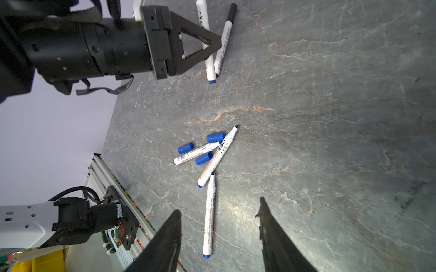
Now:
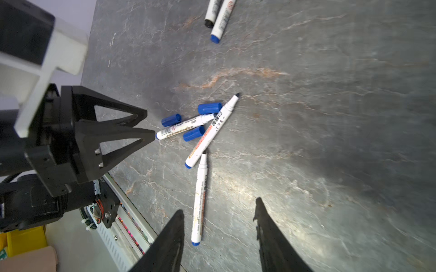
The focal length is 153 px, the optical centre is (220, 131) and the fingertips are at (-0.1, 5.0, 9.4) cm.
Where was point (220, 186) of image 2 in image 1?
[226, 202]
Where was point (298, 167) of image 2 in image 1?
[286, 181]
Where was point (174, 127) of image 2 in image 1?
[188, 154]
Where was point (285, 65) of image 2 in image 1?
[270, 103]
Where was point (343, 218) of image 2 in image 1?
[325, 222]
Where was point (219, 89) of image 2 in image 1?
[223, 122]
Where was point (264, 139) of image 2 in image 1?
[259, 160]
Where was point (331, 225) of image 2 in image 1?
[316, 229]
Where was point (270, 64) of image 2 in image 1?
[260, 102]
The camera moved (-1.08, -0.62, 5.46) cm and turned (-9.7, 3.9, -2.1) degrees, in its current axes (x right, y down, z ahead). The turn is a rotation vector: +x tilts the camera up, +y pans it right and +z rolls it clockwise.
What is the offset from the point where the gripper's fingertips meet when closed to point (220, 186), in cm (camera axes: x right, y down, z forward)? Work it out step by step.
Match in image 1: (226, 202)
Lens distortion: small, but non-square pixels can throw off triangulation
Depth by eye ≈ 21.1 cm
Right of the camera ≈ 0.0 cm
Down from the camera ≈ 7.2 cm
From the fingertips = (right, down, depth) − fingertips = (0.0, 7.2, 21.1) − (-0.1, 5.0, 9.4) = (0.1, 2.2, 11.7) cm
Would the fingertips close on that exact spot? no
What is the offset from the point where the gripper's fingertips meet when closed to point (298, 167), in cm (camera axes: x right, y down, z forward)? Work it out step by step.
Match in image 1: (286, 181)
Lens distortion: small
Without the rotation = (286, 181) rotated by (9.7, -3.9, 2.1) degrees = (270, 155)
Disparity in x = 270 − 298 = -28 px
Pixels from centre = 270 − 220 = 50 px
Depth = (focal length × move right − pixels from centre × move ahead) ÷ disparity = (153 × (-1.08) − 50 × 5.46) ÷ (-28) = (-165.24 − 273) ÷ (-28) = -438.24 ÷ (-28) = 15.7 cm
Right of the camera ≈ 8.0 cm
Down from the camera ≈ 3.5 cm
From the fingertips = (right, down, depth) − fingertips = (8.0, 3.5, 15.7) − (-0.1, 5.0, 9.4) = (8.1, -1.5, 6.3) cm
Would the fingertips close on that exact spot? no
